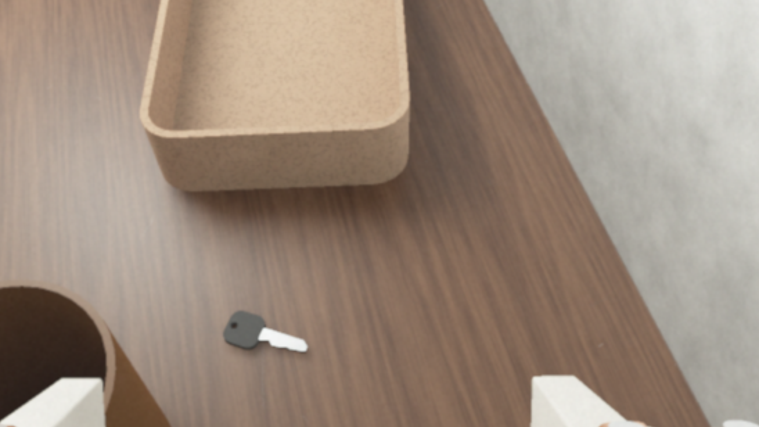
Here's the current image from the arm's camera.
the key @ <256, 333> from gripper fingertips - 0.263 m
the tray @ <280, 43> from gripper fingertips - 0.416 m
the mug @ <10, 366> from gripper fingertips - 0.256 m
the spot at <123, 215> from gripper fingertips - 0.337 m
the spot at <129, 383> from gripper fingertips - 0.181 m
